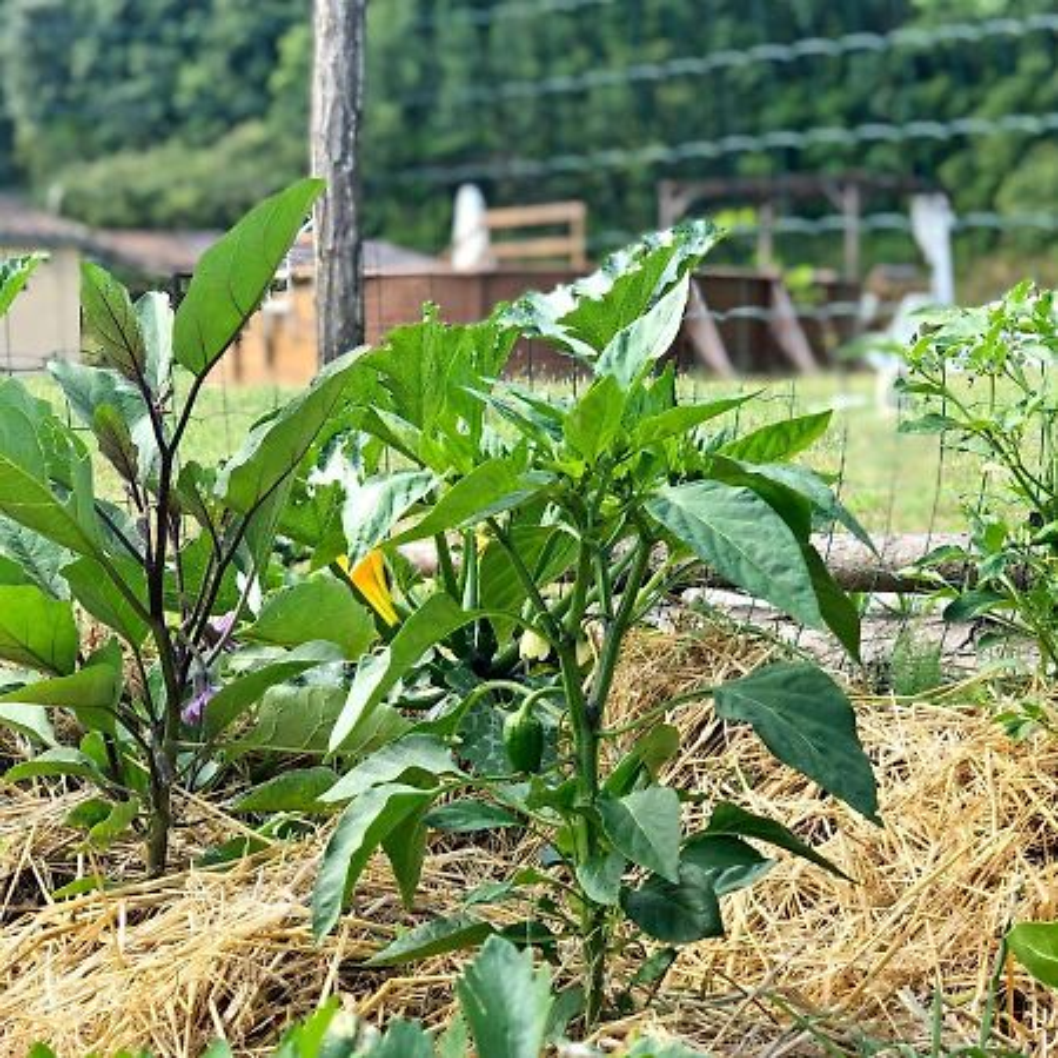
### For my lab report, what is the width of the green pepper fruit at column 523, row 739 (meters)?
0.03

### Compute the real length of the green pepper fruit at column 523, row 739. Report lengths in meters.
0.05

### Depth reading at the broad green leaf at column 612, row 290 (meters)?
2.02

